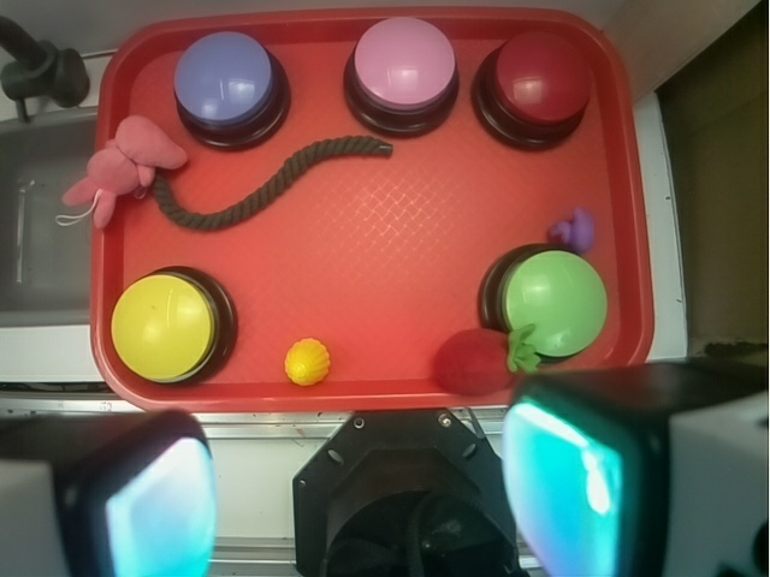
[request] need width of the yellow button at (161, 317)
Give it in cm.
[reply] 7.2
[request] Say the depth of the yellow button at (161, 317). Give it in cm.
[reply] 26.4
